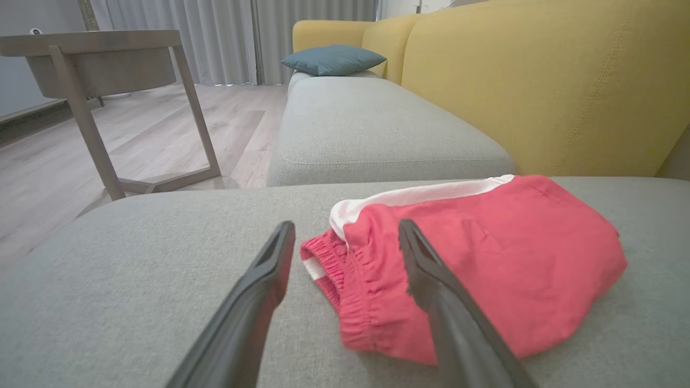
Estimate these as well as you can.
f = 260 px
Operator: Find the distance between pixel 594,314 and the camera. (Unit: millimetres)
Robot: 186 mm.
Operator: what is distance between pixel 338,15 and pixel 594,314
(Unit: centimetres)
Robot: 371.9 cm.
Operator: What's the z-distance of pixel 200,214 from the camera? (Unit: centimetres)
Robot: 30.8 cm.
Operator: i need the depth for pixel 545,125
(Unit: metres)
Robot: 0.557 m.
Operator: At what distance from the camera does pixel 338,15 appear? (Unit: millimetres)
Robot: 3067 mm.
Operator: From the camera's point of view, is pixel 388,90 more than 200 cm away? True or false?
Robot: False.
